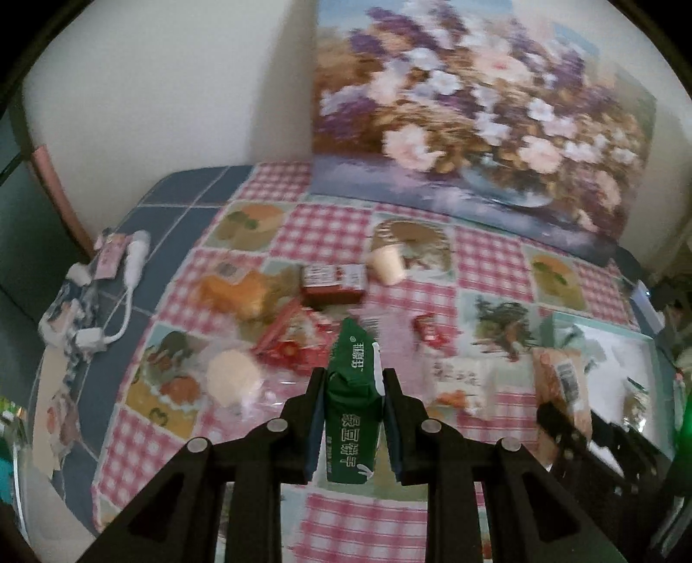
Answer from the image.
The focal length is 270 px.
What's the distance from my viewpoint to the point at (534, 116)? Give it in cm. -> 24.2cm.
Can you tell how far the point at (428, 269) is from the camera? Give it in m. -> 0.330m.
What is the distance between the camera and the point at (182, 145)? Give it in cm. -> 46.2cm.
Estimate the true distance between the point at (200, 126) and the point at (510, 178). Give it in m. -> 0.623m.
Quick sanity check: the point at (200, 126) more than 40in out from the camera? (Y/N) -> N.
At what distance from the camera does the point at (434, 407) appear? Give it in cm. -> 23.7cm.
